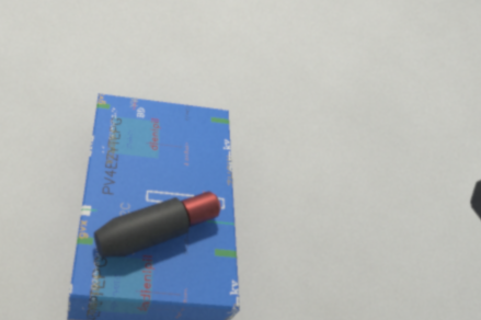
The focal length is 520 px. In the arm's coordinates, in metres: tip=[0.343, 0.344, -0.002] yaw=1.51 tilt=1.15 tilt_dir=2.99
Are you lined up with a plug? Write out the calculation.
Plug: pixel (155, 225)
Going straight down, the gripper lands at: (174, 288)
Offset right in the picture ~ -0.008 m
Offset up in the picture ~ 0.016 m
Picture right, in the arm's axes = (cos(yaw), sin(yaw)) = (cos(1.51), sin(1.51)) = (0.061, 0.998)
Picture up, in the arm's axes = (-sin(yaw), cos(yaw)) = (-0.998, 0.061)
Move = offset right * picture right + offset up * picture up = -0.008 * (0.061, 0.998) + 0.016 * (-0.998, 0.061) = (-0.016, -0.007) m
Goal = tip + move = (0.343, 0.344) + (-0.016, -0.007) = (0.327, 0.337) m
Length of the move = sqrt((-0.016)**2 + (-0.007)**2) = 0.017 m
Lined up (within 0.02 m)? 0.017 < 0.02, so yes
